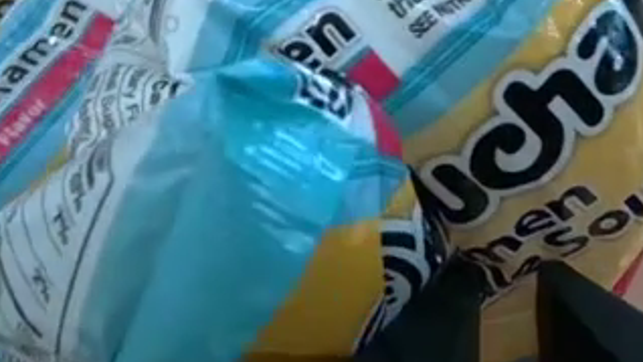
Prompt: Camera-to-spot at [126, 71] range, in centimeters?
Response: 9.2 cm

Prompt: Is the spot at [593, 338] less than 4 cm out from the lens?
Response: no

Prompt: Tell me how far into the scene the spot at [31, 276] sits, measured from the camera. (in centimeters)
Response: 8.8 cm

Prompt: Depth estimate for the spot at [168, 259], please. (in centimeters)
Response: 7.6 cm

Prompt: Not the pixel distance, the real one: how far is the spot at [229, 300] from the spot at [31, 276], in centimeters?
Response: 2.9 cm

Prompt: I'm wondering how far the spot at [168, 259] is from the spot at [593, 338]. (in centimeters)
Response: 4.9 cm

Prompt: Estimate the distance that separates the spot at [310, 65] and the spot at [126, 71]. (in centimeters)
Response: 2.6 cm

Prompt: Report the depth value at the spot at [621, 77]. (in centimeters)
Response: 7.8 cm

